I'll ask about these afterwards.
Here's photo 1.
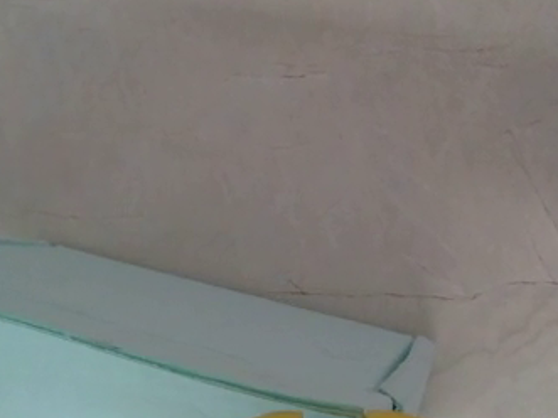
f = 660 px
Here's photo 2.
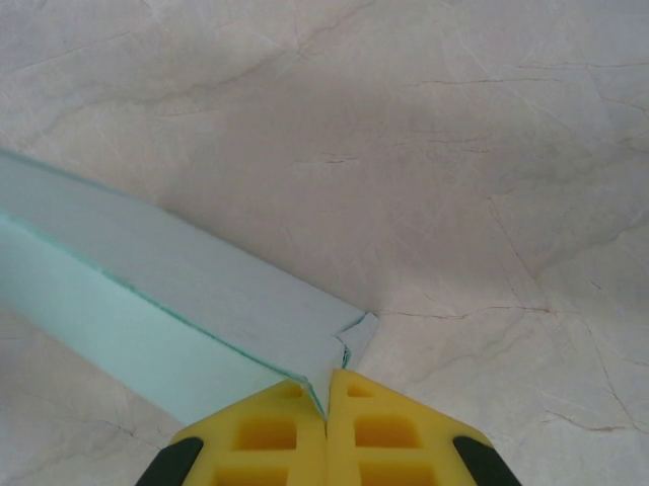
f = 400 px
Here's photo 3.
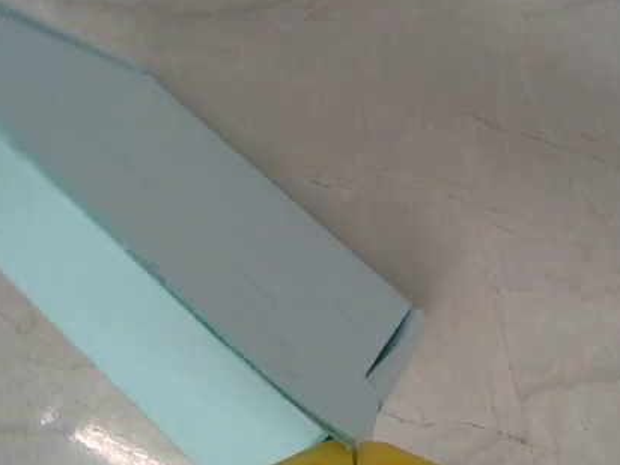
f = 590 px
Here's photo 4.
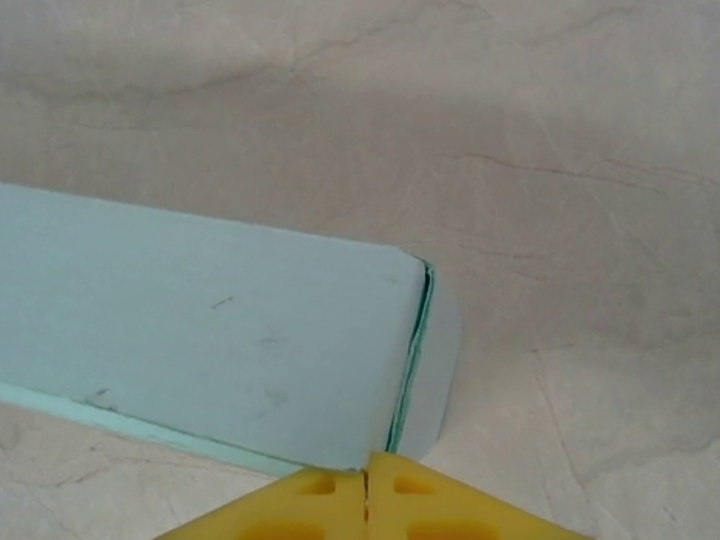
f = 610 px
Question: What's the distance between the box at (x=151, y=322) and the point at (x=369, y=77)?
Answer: 132 mm

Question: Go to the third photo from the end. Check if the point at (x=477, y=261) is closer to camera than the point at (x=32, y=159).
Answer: yes

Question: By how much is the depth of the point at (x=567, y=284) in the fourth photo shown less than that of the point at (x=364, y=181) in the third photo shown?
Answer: 39 mm

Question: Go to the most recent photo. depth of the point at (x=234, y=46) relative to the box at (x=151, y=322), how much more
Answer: 103 mm

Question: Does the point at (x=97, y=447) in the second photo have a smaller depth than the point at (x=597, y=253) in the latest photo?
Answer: no

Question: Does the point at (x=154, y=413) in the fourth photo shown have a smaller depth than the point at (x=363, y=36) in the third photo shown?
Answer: yes

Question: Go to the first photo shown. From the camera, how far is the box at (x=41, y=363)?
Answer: 142 mm

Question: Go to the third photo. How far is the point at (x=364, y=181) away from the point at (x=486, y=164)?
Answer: 48 mm

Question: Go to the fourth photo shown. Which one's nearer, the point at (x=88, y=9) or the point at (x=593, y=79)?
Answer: the point at (x=593, y=79)

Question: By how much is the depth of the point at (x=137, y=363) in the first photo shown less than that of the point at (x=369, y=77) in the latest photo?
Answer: 88 mm

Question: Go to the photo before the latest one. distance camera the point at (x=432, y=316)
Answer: 226 mm

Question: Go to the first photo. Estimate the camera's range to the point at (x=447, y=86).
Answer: 233 mm

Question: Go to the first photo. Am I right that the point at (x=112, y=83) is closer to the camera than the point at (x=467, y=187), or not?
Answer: no

